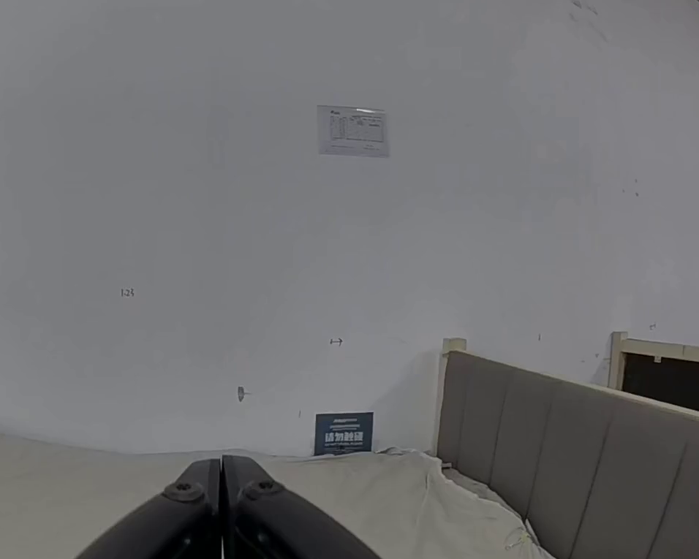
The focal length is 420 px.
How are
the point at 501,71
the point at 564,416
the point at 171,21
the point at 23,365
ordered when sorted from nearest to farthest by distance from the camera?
the point at 564,416
the point at 23,365
the point at 171,21
the point at 501,71

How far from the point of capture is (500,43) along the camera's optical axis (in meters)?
1.409

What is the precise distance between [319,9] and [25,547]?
5.420 ft

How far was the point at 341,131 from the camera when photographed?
1230mm

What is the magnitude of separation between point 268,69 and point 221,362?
90.8cm

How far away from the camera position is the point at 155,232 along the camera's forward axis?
1.079 metres

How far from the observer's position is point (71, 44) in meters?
1.017

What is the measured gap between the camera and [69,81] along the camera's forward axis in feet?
3.330

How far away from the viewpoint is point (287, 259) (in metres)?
1.174

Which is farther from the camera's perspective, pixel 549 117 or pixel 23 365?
pixel 549 117

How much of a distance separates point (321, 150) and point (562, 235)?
36.04 inches

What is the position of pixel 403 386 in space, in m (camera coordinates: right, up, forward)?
(0.175, -0.320, 1.251)

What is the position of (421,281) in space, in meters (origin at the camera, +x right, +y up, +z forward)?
(0.222, -0.006, 1.276)

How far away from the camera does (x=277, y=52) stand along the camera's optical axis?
119.0 cm

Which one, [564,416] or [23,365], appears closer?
[564,416]

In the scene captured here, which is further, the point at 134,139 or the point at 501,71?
the point at 501,71

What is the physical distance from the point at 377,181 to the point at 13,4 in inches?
58.95

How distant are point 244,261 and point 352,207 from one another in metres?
0.355

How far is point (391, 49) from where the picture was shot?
4.232ft

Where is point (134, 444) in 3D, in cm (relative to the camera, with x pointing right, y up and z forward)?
(-60.2, -49.5, 103.4)

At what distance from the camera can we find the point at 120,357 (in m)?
1.038

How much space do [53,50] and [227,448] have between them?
56.36 inches

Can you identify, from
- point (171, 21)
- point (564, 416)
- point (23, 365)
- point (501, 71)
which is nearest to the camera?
point (564, 416)
